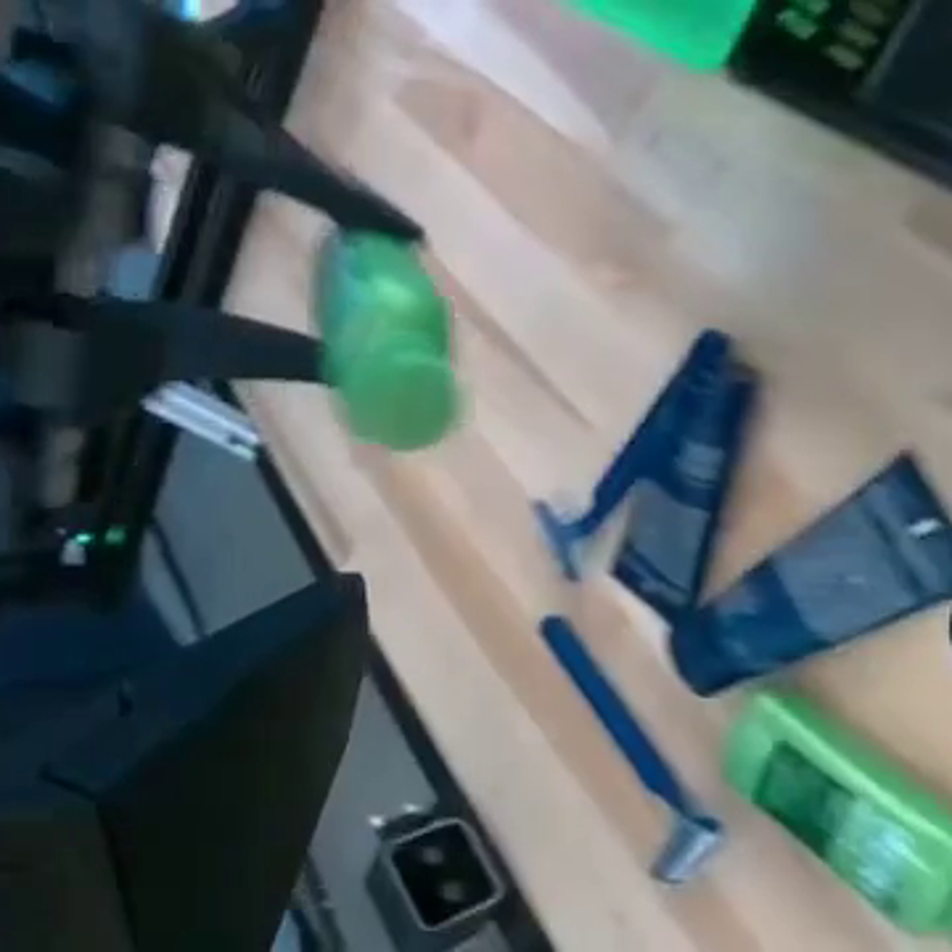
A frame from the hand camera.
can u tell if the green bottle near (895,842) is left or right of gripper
Right
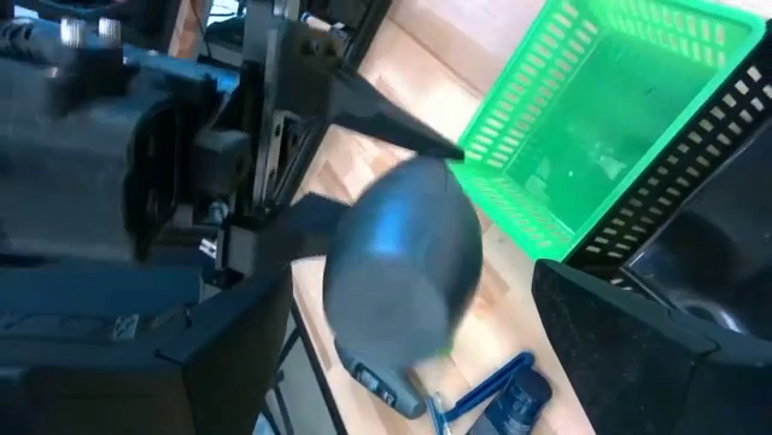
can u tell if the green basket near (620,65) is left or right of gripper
Right
